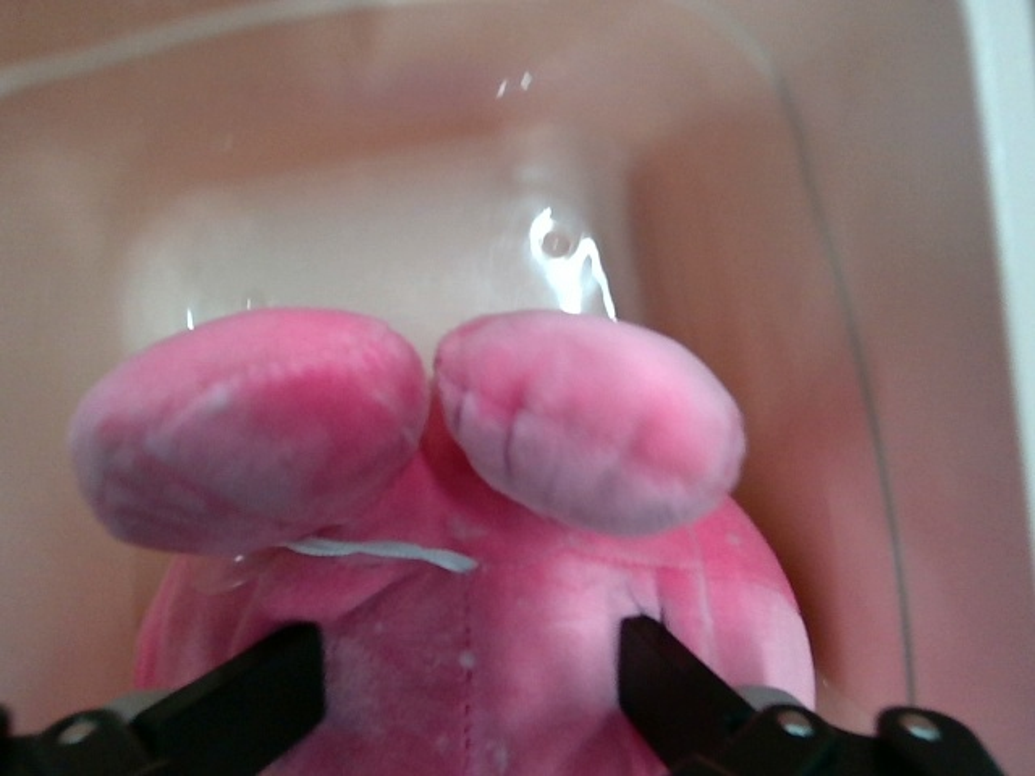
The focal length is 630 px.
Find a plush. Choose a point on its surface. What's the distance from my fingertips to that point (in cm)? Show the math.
Where the fingertips would meet: at (480, 618), depth ≈ 16.4 cm
Plush: at (469, 524), depth ≈ 15.1 cm
Ahead = object depth - fingertip depth = 15.1 - 16.4 = -1.3 cm
Right of the fingertips ≈ -0.2 cm
Down from the fingertips ≈ -2.7 cm
Total distance = sqrt(ahead^2 + right^2 + down^2) = sqrt((-1.3)^2 + (-0.2)^2 + (-2.7)^2) = 3.0 cm
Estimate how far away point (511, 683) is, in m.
0.138
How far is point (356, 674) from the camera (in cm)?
13.9
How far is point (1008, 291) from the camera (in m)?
0.131
